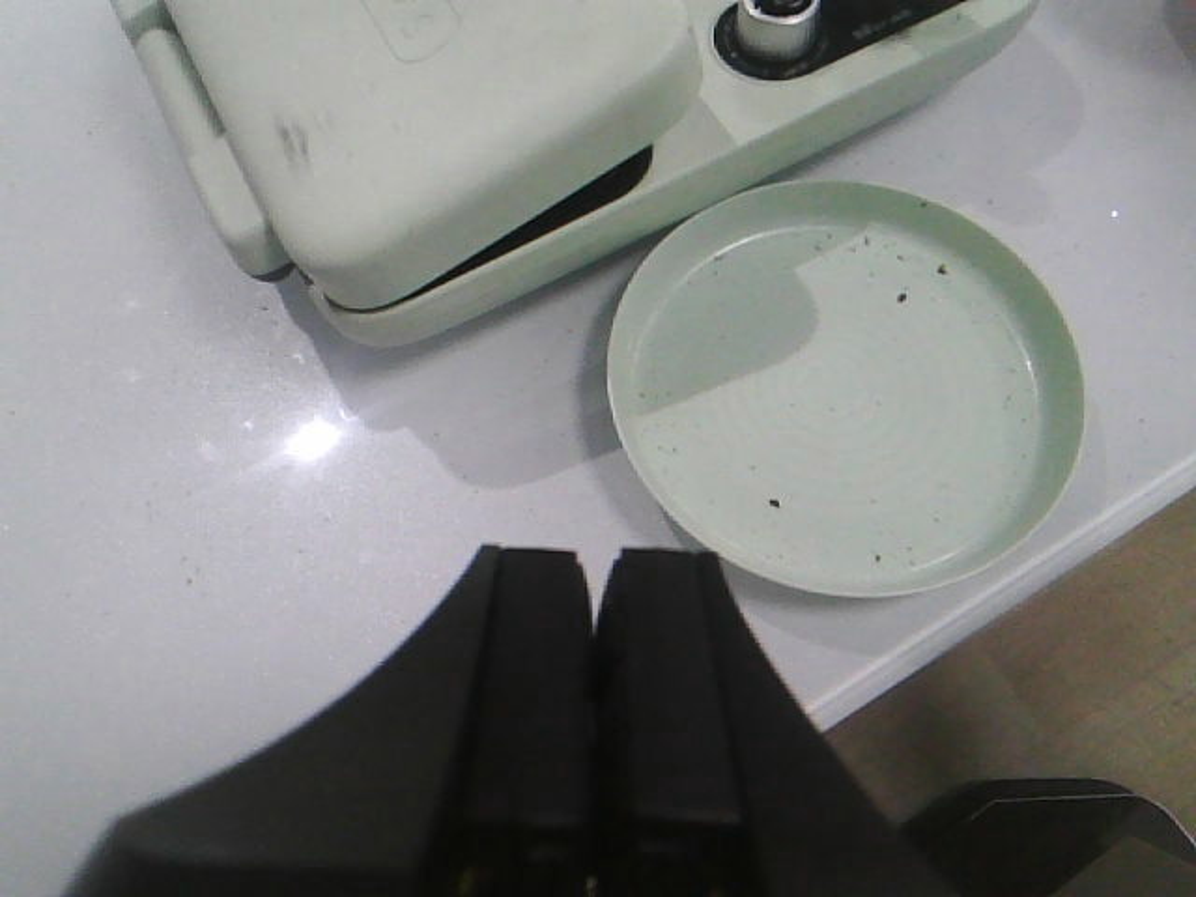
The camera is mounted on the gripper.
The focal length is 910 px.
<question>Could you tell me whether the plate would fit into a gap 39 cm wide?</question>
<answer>Yes.</answer>
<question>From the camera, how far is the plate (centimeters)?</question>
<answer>Measured from the camera, the plate is 37.7 cm away.</answer>
